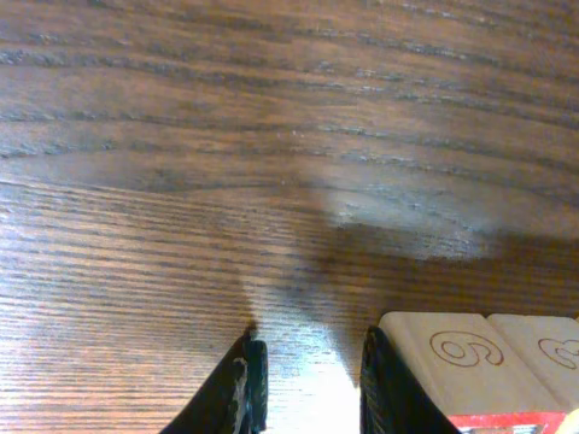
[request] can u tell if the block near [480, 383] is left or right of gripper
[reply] right
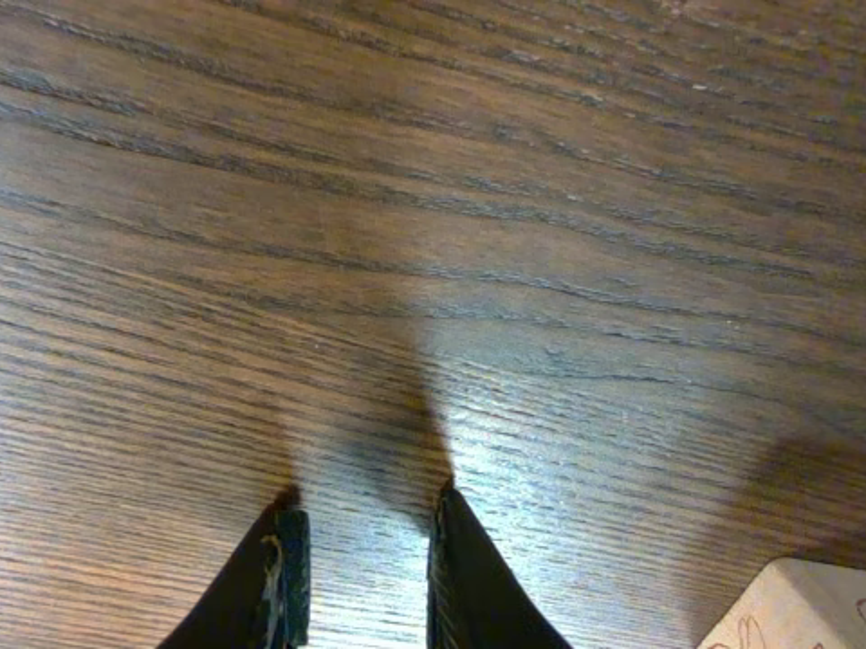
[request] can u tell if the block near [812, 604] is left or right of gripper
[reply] right
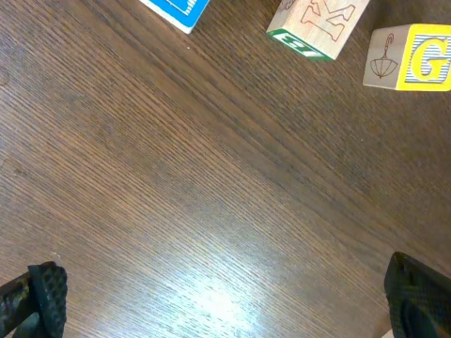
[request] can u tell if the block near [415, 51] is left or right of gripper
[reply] right
